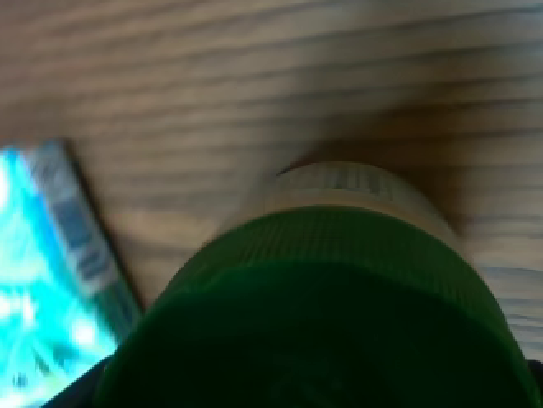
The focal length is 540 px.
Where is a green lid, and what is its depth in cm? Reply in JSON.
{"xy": [318, 369], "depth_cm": 6.7}
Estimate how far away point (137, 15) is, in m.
0.16
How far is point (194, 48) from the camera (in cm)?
15.5
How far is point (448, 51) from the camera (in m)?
0.14
